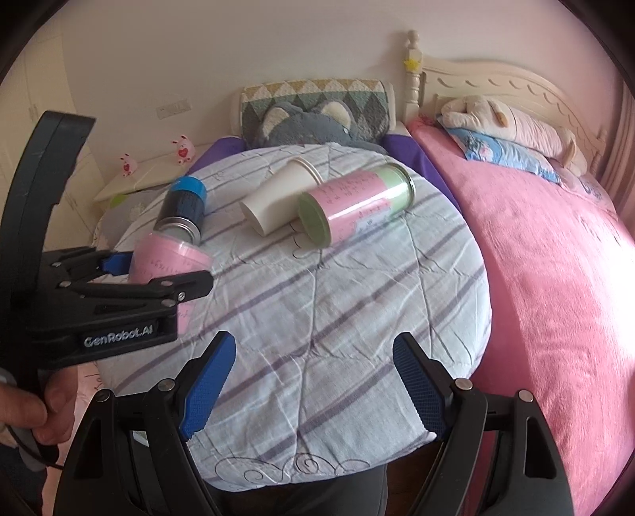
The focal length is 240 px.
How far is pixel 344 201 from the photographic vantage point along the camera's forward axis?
0.238 metres

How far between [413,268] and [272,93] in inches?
42.12

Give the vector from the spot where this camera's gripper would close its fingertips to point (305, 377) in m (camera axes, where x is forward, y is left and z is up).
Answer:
(0.056, 0.007, -0.048)

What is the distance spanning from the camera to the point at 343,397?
171 mm

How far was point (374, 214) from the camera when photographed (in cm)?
25.8

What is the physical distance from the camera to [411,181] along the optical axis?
0.269 metres

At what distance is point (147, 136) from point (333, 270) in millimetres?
1685

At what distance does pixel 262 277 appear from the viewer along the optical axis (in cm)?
25.8

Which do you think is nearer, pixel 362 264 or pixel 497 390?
pixel 362 264

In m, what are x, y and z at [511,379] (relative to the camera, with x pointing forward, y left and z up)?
(0.324, -0.384, -0.208)

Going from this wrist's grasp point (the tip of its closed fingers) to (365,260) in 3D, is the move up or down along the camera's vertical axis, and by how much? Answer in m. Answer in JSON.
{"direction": "up", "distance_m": 0.049}

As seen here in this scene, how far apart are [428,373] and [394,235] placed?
22.9cm

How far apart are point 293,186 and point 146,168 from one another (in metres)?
1.500

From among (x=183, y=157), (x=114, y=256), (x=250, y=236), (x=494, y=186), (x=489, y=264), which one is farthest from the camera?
(x=183, y=157)

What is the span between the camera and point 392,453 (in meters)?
0.147

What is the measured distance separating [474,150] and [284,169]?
891mm

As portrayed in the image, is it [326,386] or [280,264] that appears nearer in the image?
[326,386]

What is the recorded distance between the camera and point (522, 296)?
1.259ft

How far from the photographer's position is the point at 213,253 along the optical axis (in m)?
0.288

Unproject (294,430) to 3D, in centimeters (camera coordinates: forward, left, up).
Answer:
(15.8, 1.4, -12.1)

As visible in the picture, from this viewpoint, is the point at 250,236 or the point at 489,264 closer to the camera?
the point at 250,236

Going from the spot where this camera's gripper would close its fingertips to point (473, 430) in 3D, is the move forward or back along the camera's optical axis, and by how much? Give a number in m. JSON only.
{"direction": "back", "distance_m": 0.081}

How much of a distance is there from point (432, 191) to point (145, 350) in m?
0.448

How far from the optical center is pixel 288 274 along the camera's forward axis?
258mm

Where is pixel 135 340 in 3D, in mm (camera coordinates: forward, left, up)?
(83, 78, -30)

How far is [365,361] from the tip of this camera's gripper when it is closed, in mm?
82

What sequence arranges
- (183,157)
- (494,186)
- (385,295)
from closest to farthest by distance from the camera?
1. (385,295)
2. (494,186)
3. (183,157)
